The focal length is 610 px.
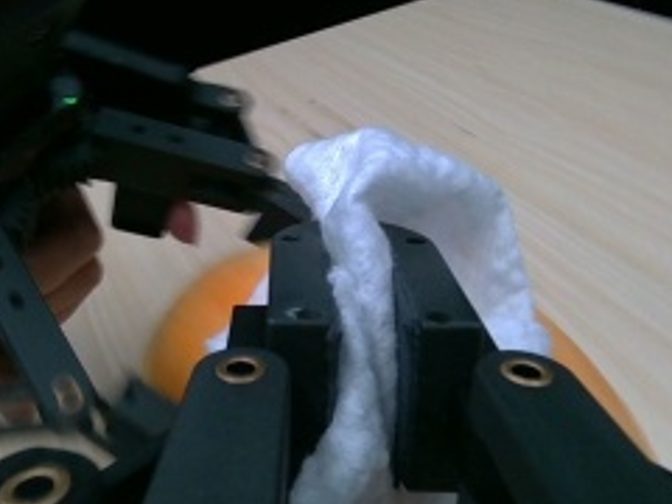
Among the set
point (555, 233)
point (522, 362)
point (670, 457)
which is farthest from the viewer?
point (555, 233)

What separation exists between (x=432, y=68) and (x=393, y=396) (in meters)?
0.444

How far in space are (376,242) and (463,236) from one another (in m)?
0.037

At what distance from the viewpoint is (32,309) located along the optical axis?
0.126m

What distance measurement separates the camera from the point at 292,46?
0.544 meters

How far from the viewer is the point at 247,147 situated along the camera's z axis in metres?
0.169

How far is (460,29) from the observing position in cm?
54.7

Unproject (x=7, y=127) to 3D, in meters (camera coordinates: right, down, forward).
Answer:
(-0.081, -0.031, 0.142)

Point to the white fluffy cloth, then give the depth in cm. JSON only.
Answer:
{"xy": [418, 214], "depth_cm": 12.0}

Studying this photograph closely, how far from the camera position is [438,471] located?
8.0 cm

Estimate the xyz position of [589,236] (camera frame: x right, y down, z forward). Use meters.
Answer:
(0.130, -0.008, 0.325)

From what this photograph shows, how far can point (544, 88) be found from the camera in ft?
1.486

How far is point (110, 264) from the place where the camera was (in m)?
0.330

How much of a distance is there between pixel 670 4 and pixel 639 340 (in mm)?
1455

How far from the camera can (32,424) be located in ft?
0.406

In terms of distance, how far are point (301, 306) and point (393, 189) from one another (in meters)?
0.042

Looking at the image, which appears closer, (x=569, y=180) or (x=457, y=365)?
(x=457, y=365)

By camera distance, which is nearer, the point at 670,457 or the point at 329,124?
the point at 670,457
